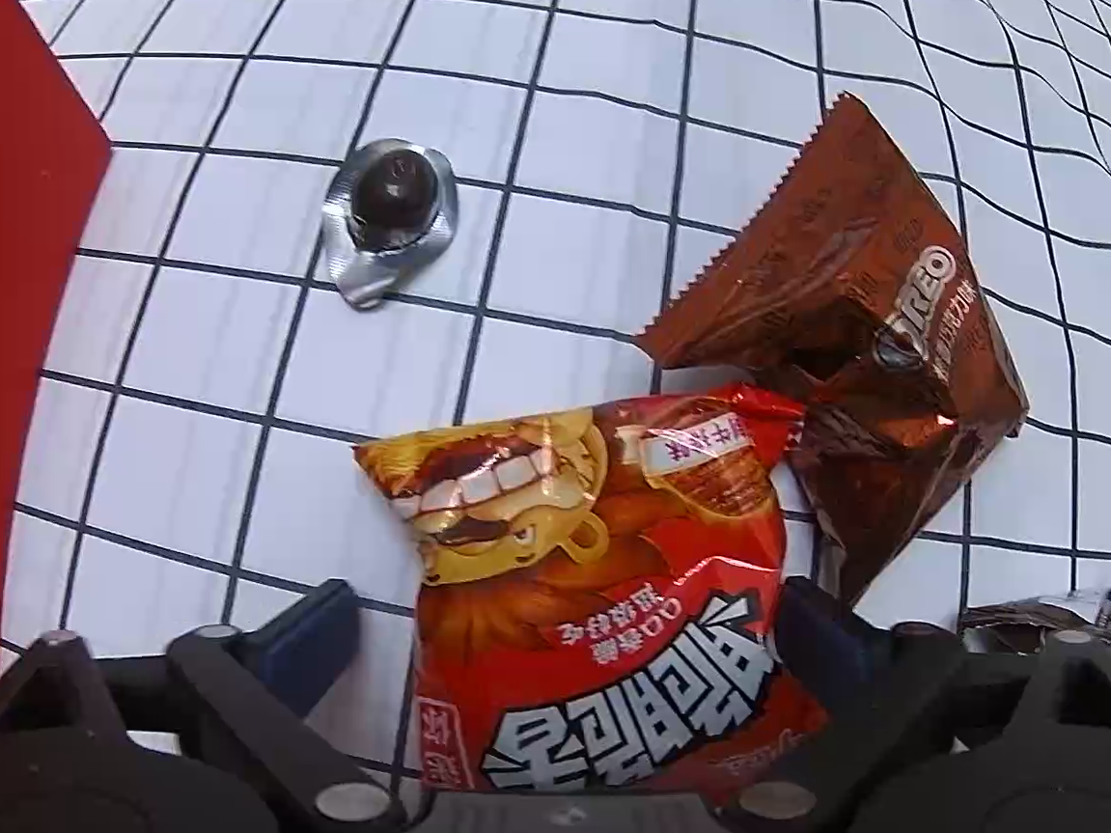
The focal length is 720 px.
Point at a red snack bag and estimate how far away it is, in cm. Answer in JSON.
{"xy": [603, 555], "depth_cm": 13.7}
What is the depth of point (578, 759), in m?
0.131
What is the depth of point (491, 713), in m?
0.132
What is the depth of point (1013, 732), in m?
0.063
